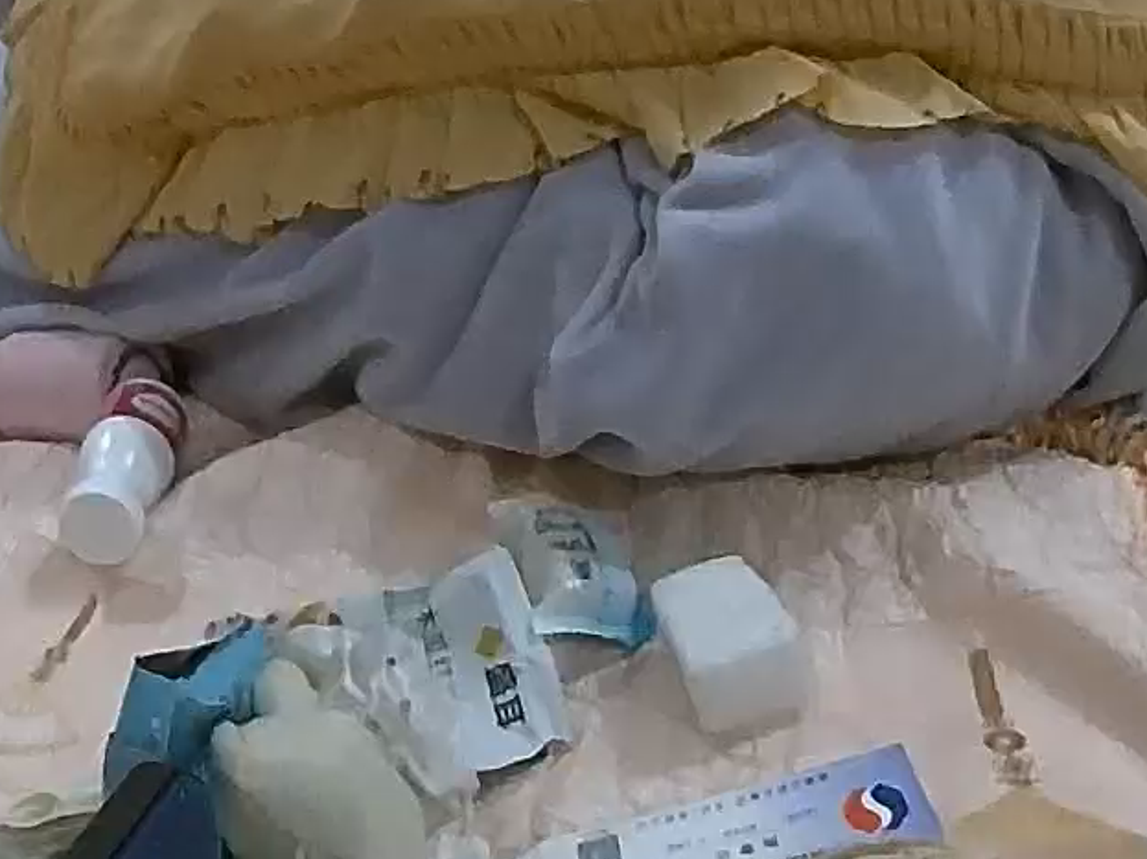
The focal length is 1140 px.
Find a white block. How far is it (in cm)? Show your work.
Location: (731, 644)
Endpoints: (679, 675), (792, 617)
Span in pixels = √((792 - 679)² + (675 - 617)²) = 127 px
Physical span ≈ 4.0 cm
Depth = focal length · physical span / span in pixels = 1140 · 4.0 / 127 = 35.9 cm
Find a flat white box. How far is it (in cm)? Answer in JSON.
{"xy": [755, 856], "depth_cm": 29.5}
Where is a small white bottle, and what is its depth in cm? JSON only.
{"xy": [115, 479], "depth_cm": 46.8}
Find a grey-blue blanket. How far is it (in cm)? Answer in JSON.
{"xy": [718, 313], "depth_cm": 39.6}
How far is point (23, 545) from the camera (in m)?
0.49
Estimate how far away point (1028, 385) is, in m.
0.43
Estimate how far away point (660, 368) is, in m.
0.41
